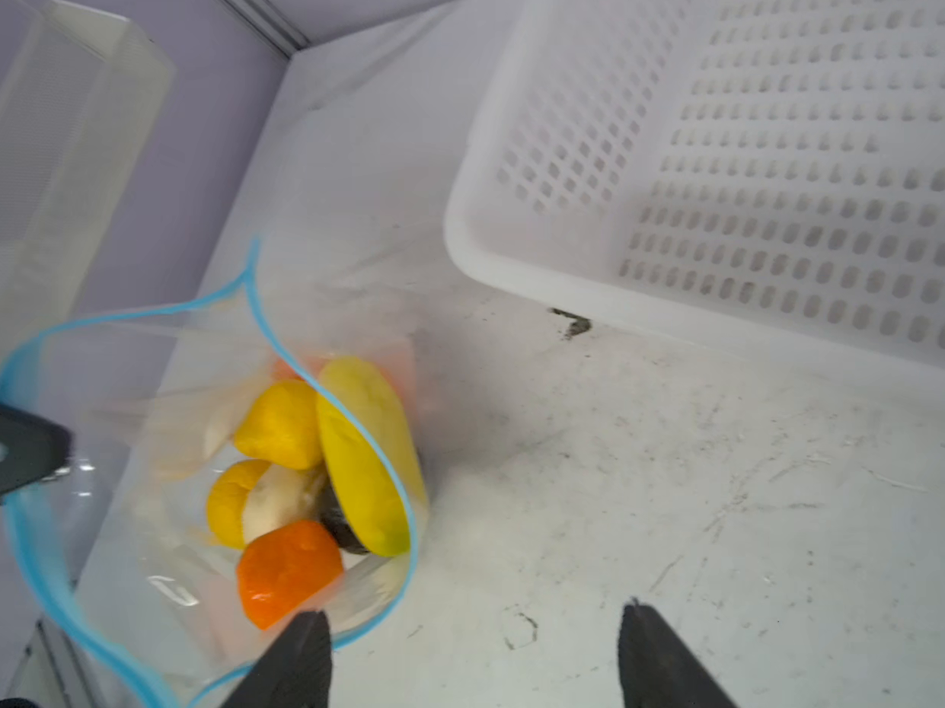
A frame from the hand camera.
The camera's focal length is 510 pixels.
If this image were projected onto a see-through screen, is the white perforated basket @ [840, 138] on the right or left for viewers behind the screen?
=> left
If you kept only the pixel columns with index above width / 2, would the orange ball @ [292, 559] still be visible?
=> no
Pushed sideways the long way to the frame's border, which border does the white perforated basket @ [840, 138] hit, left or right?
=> left
